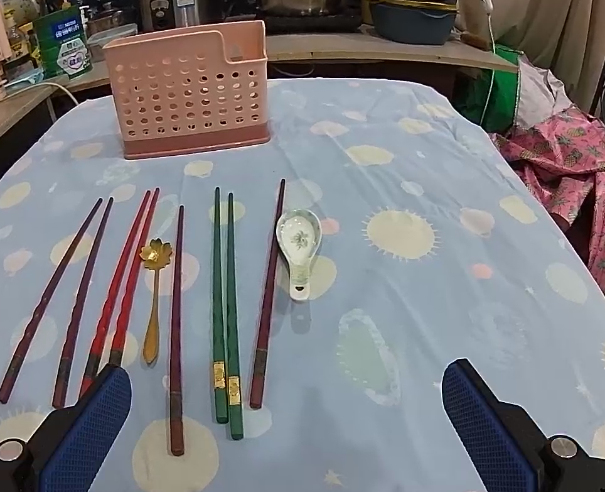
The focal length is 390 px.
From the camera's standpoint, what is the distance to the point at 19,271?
11.74 inches

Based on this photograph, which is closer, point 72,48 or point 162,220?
point 162,220

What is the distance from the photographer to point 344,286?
0.29 m

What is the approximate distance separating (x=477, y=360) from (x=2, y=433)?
13.04 inches

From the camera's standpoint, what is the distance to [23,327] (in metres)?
0.25

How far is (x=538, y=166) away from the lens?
2.730 ft

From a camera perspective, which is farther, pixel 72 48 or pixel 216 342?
pixel 72 48

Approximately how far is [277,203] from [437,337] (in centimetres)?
19.1

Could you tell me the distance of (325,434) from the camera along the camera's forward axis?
203mm

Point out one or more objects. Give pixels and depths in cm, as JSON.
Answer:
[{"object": "pink perforated utensil holder", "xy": [192, 98], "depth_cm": 40.8}, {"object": "gold flower spoon", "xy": [154, 302], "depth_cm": 27.6}, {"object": "white ceramic spoon", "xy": [302, 246], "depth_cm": 32.1}]

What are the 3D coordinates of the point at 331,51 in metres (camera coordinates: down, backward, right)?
(-0.407, -0.744, 0.062)

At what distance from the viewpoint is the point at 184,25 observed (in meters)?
0.93

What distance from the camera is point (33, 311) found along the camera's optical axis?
0.26 m

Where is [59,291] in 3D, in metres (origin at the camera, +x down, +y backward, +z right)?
(0.037, -0.281, -0.204)

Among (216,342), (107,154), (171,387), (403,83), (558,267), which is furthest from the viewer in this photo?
(403,83)

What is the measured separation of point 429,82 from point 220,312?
871 mm

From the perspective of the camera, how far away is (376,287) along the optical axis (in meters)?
0.29

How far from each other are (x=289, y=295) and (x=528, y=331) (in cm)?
18.4
